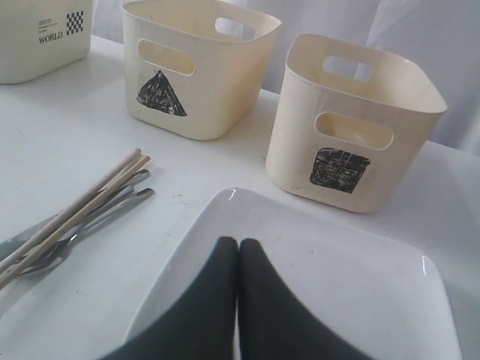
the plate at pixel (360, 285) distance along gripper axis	19.1 centimetres
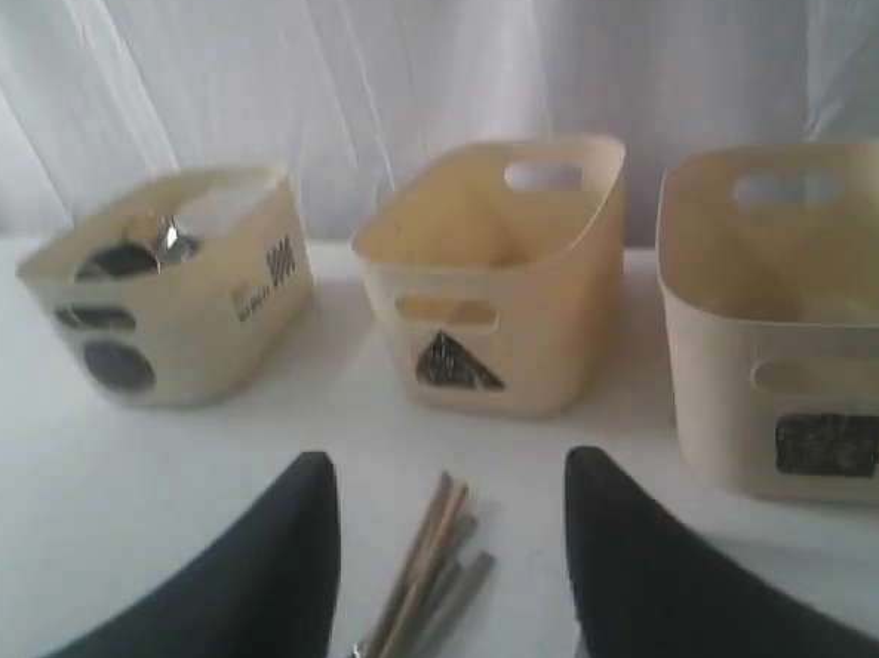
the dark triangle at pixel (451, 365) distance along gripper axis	39.4 centimetres
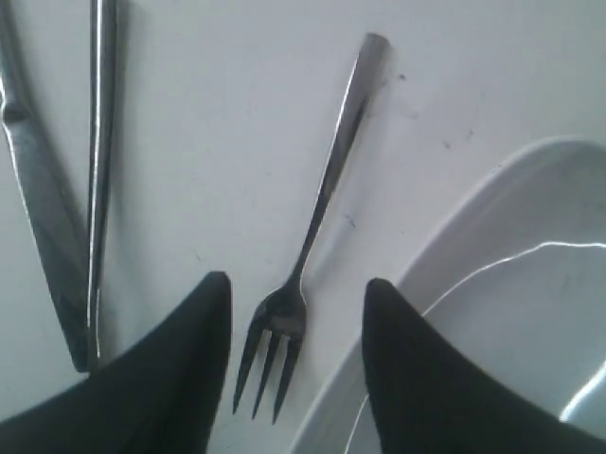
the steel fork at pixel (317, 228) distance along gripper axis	7.6 centimetres
